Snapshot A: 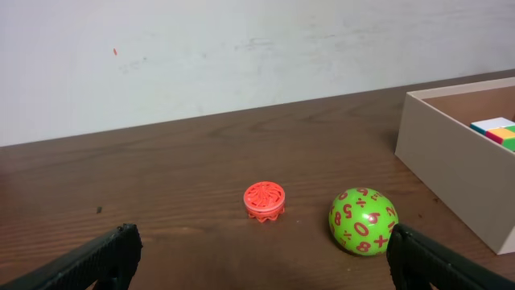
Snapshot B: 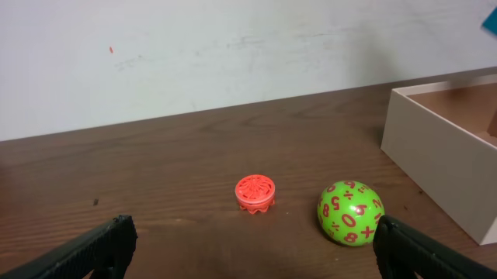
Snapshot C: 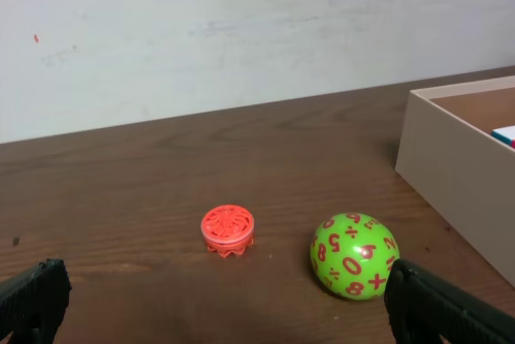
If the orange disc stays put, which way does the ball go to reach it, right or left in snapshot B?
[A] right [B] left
B
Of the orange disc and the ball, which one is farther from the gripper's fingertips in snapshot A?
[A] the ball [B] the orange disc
B
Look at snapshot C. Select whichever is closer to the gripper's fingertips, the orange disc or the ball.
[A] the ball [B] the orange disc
A
